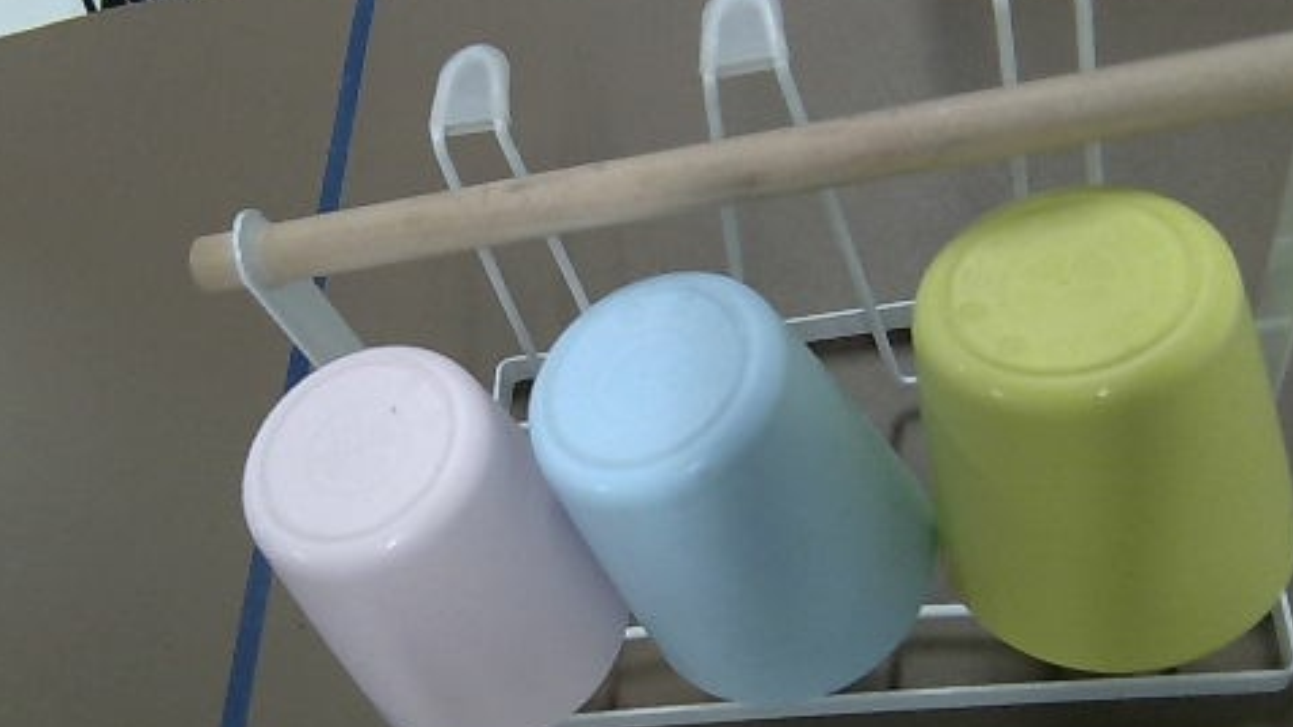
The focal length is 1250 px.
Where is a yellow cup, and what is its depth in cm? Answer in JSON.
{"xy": [1118, 508], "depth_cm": 23.1}
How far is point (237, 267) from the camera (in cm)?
28.0
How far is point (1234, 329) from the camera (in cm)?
21.7
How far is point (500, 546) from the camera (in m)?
0.26
